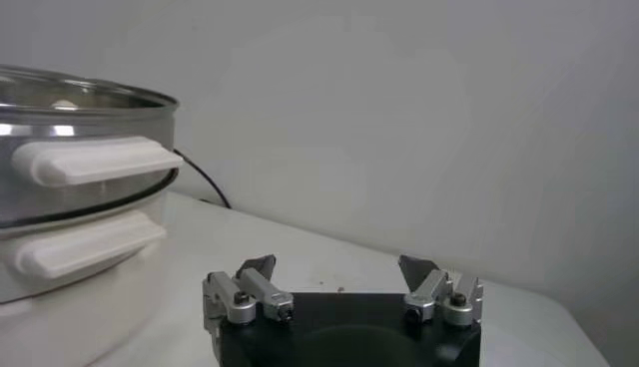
<question>Depth check: which is nearer the camera, the spot at (119, 105) or the spot at (215, 131)?
a: the spot at (215, 131)
b: the spot at (119, 105)</question>
<answer>b</answer>
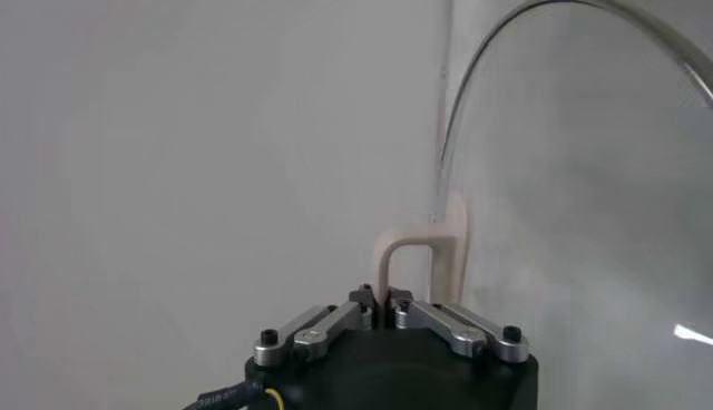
<question>Depth check: which is nearer the camera, the spot at (221, 116) or the spot at (543, 168)?
a: the spot at (221, 116)
b: the spot at (543, 168)</question>
<answer>b</answer>
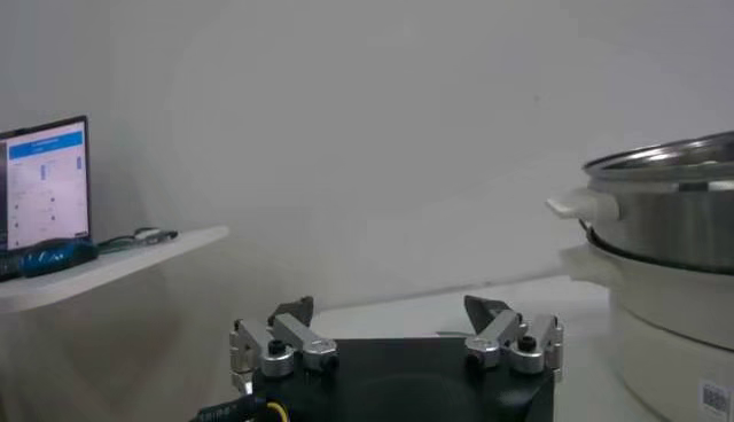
<question>Depth check: which is nearer the camera, the spot at (161, 273) or the spot at (389, 32)?
a: the spot at (389, 32)
b: the spot at (161, 273)</question>
<answer>a</answer>
